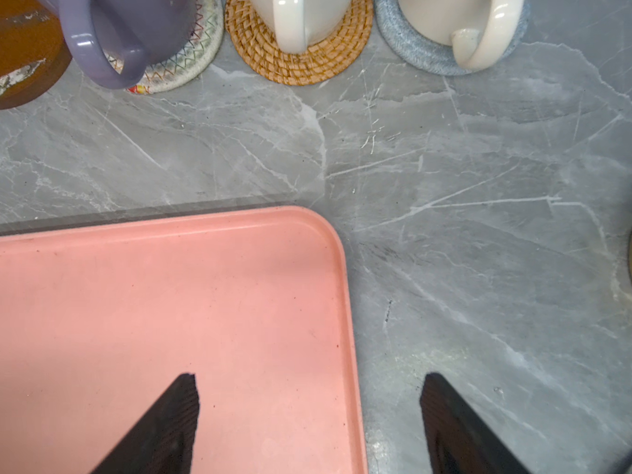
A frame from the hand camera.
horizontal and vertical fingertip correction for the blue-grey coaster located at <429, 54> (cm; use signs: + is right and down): 8, -8
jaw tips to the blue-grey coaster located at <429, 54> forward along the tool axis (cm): 18
